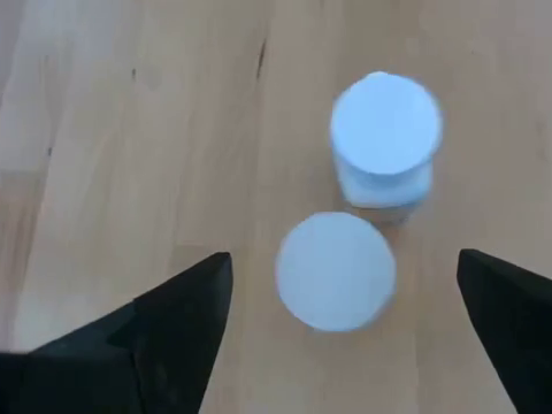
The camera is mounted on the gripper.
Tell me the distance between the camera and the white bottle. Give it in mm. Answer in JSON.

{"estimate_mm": 133}

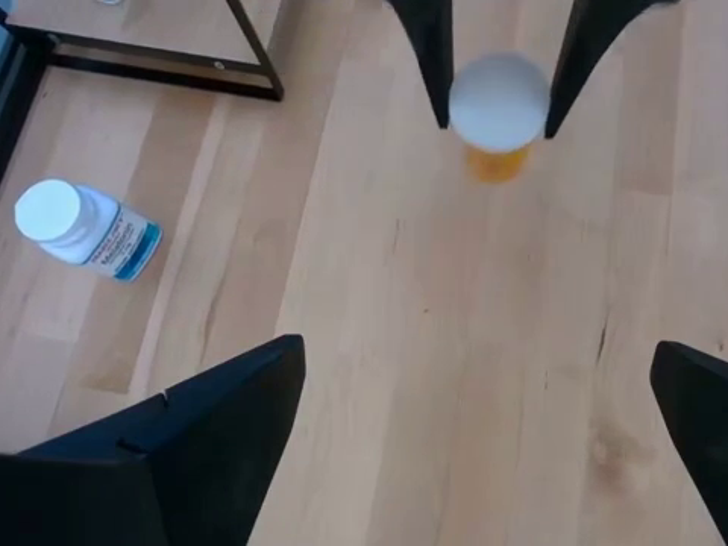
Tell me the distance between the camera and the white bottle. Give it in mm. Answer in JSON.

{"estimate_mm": 302}

